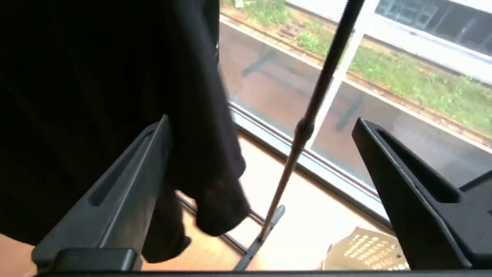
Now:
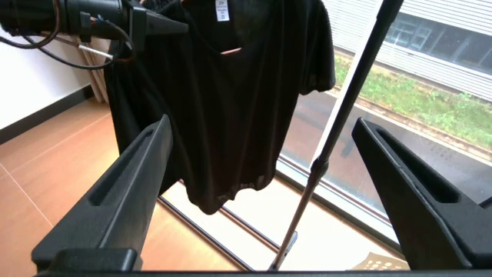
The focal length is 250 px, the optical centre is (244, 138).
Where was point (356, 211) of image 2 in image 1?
[347, 185]
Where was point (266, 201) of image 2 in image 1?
[255, 173]
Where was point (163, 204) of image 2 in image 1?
hidden
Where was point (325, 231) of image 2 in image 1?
[314, 205]
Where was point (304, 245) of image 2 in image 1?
[291, 218]
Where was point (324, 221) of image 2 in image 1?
[314, 194]
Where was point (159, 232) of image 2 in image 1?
hidden
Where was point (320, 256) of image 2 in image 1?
[307, 229]
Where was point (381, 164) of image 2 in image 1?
on the gripper
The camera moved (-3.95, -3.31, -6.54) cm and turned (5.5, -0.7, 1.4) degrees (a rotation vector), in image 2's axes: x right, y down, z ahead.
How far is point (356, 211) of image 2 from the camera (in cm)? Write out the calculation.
Same point in image 1: (347, 185)
Lens distortion: small
With the camera's turn undone = (347, 185) rotated by (-5.5, 0.7, -1.4) degrees = (354, 208)
Disparity in y = 208 - 211 = -3 px, too small to triangulate
Depth by eye: about 123.4 cm
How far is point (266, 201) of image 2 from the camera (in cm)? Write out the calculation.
Same point in image 1: (255, 173)
Lens distortion: small
With the camera's turn undone = (255, 173) rotated by (-5.5, 0.7, -1.4) degrees = (259, 198)
Disparity in x = 259 - 266 = -7 px, too small to triangulate
Depth by eye: about 128.8 cm
